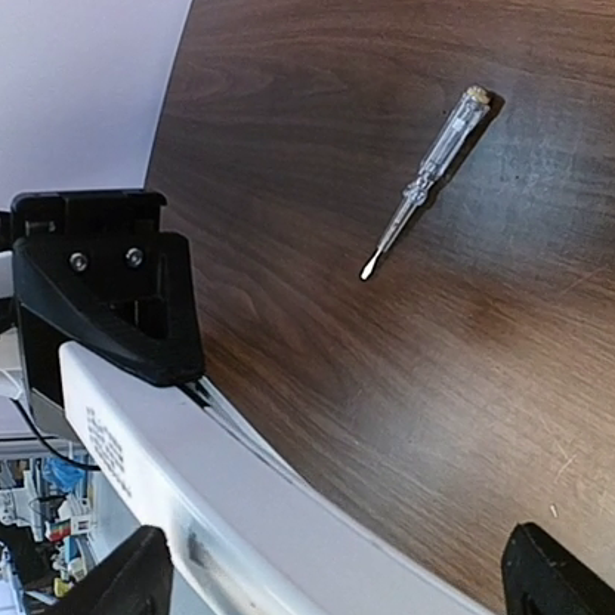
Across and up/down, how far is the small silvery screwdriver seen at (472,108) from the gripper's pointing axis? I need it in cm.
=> right 7.2 cm, then up 7.6 cm
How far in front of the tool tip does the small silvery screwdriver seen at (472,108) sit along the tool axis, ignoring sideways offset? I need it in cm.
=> around 19.7 cm
